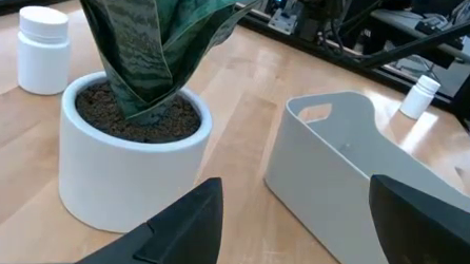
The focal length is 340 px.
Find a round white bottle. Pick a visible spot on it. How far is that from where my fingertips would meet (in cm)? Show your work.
Where the fingertips would meet: pixel (294, 186), depth ≈ 11.0 cm
Round white bottle: pixel (43, 49), depth ≈ 29.5 cm
Forward = object depth − fingertip depth = 29.5 − 11.0 = 18.5 cm
Right of the fingertips ≈ -20.1 cm
Down from the fingertips ≈ -8.7 cm
Straight-line distance = √(forward² + right² + down²) = √(18.5² + (-20.1)² + (-8.7)²) = 28.7 cm
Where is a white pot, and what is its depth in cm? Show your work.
Position in the image: (125, 177)
Edges: (60, 142), (197, 169)
Size in the image = √((197 − 60)² + (169 − 142)²) = 140 px
Real size ≈ 8.8 cm
Depth = focal length × real size / size in the image = 340 × 8.8 / 140 = 21.4 cm
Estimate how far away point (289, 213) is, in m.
0.307
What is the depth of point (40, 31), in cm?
28.8
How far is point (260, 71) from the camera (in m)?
0.557
